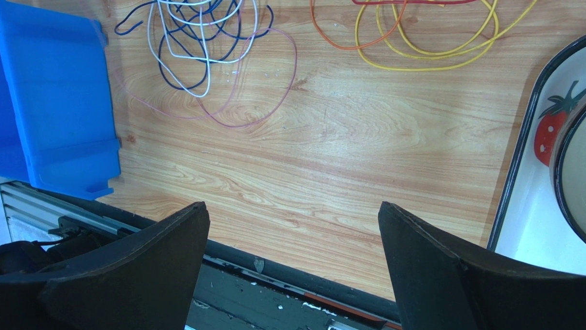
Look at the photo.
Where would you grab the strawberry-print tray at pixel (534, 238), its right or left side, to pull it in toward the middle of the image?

Left

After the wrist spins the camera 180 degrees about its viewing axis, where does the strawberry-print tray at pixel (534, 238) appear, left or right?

Left

